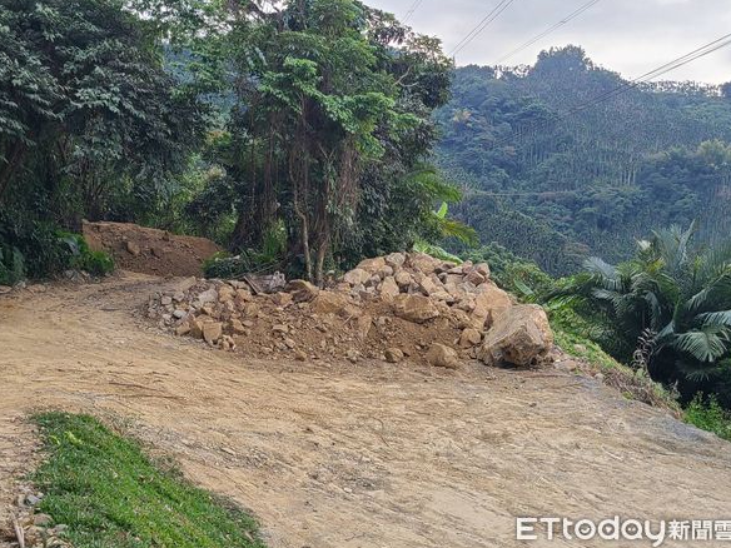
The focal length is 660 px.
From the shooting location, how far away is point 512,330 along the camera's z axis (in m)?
9.71

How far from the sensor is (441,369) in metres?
9.42

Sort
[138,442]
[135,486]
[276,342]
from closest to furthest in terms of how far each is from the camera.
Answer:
1. [135,486]
2. [138,442]
3. [276,342]

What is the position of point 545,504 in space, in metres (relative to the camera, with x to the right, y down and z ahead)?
(1.51, 1.94, 5.54)

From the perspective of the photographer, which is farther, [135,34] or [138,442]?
[135,34]

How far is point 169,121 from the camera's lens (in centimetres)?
1205

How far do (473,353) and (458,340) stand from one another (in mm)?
309

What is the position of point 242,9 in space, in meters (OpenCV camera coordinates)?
(-2.36, -5.06, 12.64)

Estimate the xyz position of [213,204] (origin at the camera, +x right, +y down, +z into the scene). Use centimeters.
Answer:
(-351, -160, 1529)

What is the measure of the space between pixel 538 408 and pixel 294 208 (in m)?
5.92

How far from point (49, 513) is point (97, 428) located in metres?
1.69

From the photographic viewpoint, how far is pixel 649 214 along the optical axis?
1723 inches

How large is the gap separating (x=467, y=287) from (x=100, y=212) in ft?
45.8

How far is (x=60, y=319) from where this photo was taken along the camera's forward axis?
32.7 feet

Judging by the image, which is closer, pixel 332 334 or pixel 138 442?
pixel 138 442

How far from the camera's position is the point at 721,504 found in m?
5.81

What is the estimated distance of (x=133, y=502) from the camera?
3627 millimetres

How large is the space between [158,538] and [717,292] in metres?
11.9

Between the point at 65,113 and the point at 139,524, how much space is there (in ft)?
30.7

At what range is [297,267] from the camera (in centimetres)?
1252

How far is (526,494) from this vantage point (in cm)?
572

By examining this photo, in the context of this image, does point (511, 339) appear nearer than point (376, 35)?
Yes

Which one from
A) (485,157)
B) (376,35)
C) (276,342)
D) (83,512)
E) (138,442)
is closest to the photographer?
(83,512)
